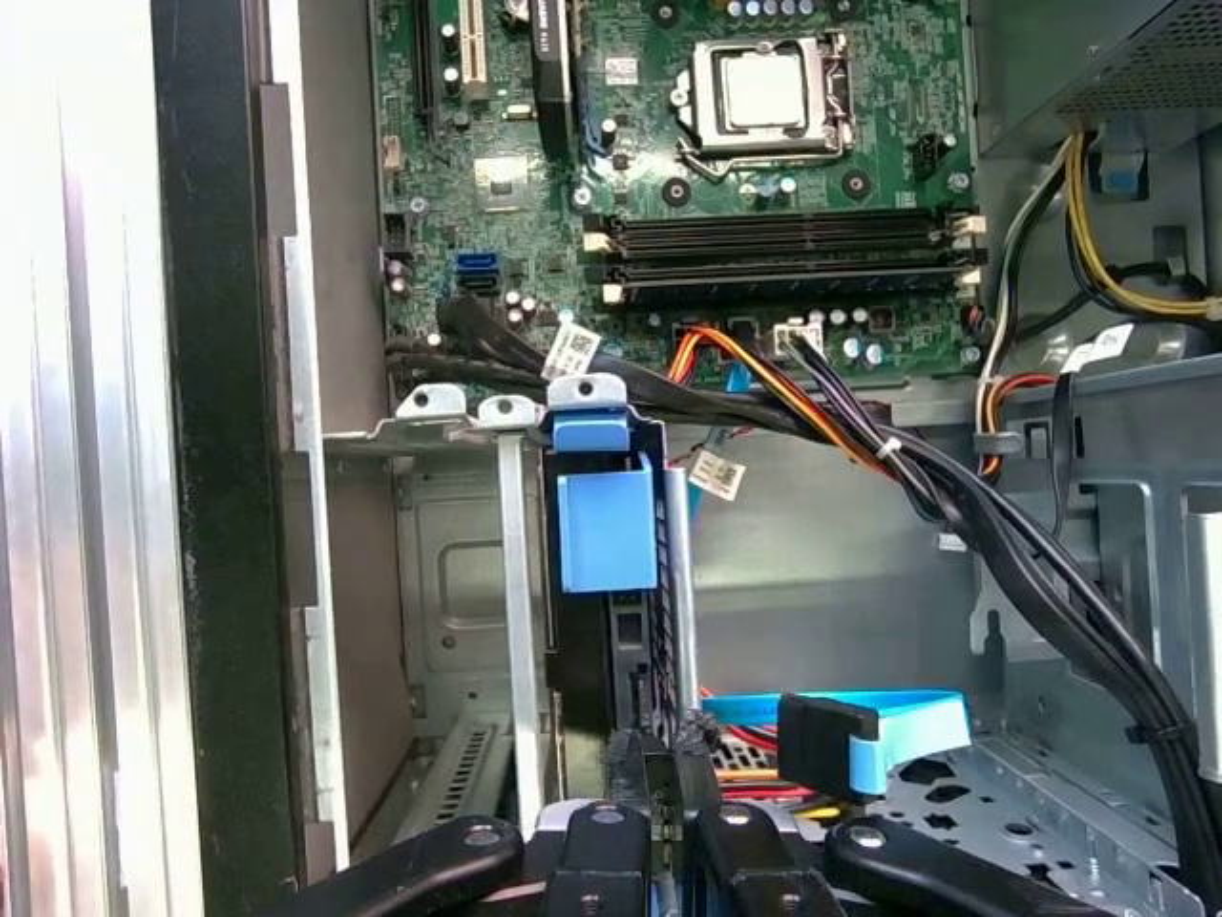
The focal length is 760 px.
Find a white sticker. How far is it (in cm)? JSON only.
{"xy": [718, 476], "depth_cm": 26.9}
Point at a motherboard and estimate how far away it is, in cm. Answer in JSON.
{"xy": [638, 170], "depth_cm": 30.8}
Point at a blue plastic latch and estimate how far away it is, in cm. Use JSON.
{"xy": [608, 524], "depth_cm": 16.6}
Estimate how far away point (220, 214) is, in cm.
14.7
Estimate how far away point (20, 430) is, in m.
0.316
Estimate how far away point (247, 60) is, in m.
0.149
